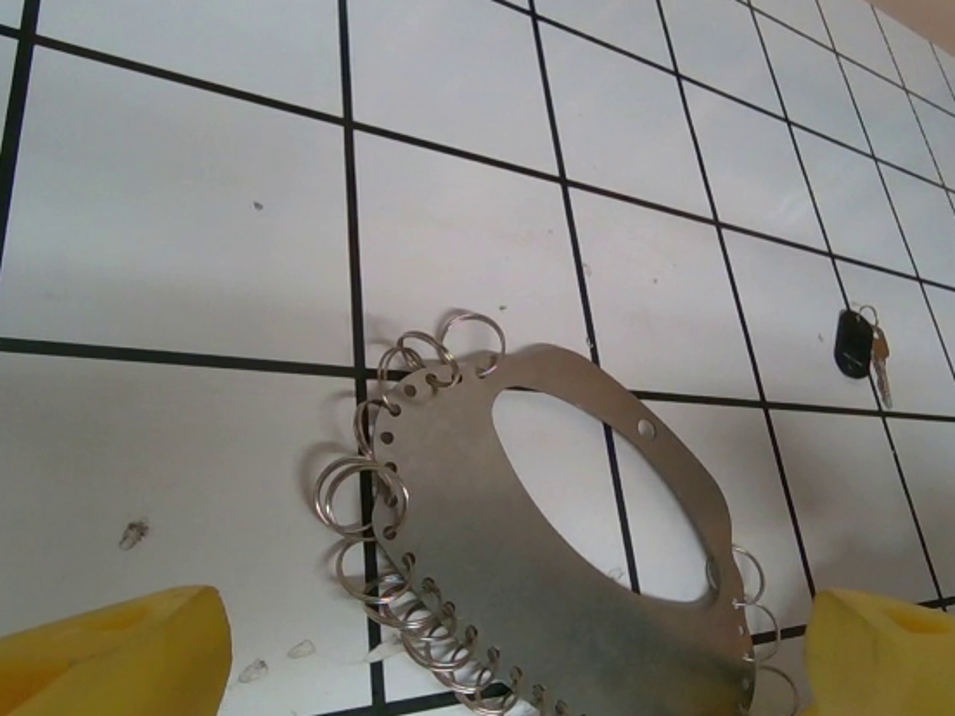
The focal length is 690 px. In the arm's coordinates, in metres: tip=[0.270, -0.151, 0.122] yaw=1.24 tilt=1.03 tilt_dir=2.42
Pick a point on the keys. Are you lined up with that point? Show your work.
Keys: pixel (860, 345)
Where the gripper would land, going straight down: (286, 660)
Gap right in the picture ≈ 0.294 m
Gap up in the picture ≈ 0.173 m
Picture right, in the arm's axes = (cos(yaw), sin(yaw)) = (cos(1.24), sin(1.24)) = (0.325, 0.946)
Picture up, in the arm's axes = (-sin(yaw), cos(yaw)) = (-0.946, 0.325)
Move = gap right × picture right + gap up × picture up = 0.294 × (0.325, 0.946) + 0.173 × (-0.946, 0.325) = (-0.068, 0.334) m
New position = tip + move = (0.270, -0.151) + (-0.068, 0.334) = (0.202, 0.183) m
Length of the move = √((-0.068)² + 0.334²) = 0.341 m
Lined up (within 0.02 m)? 0.341 ≥ 0.02, so no
